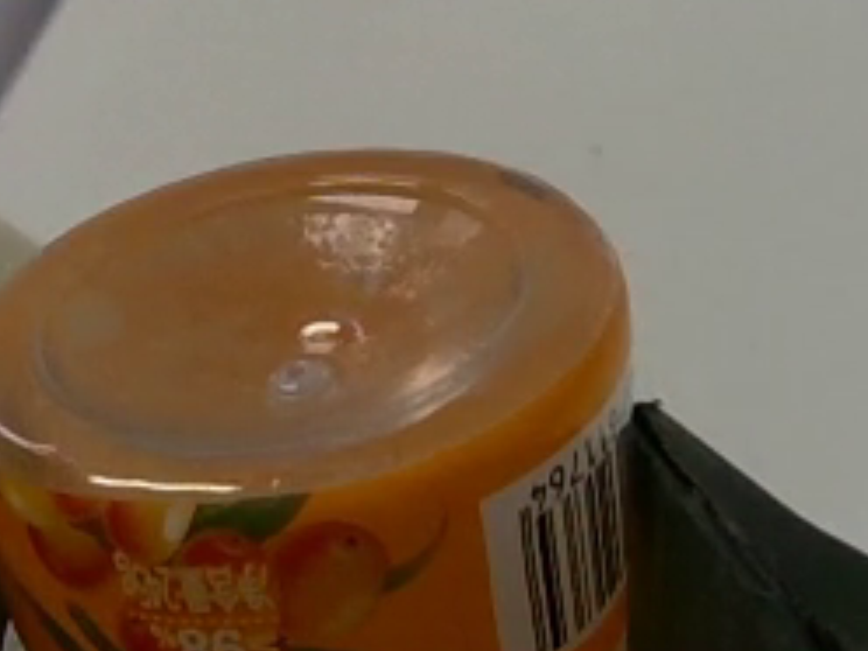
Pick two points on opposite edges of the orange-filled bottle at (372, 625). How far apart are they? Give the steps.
Real span: about 5.2 cm
Edge pixels: (26, 637), (624, 617)
Apparent span = sqrt((624 - 26)^2 + (637 - 617)^2) = 598 px
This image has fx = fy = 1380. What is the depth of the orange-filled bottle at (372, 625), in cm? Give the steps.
Distance from the camera = focal length * real span / apparent span = 1380 * 5.2 / 598 = 12.0 cm
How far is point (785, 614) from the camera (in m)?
0.09
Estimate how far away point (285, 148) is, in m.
0.71
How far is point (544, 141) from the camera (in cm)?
59.4
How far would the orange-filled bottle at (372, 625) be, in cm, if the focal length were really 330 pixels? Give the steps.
Distance from the camera = focal length * real span / apparent span = 330 * 5.2 / 598 = 2.9 cm
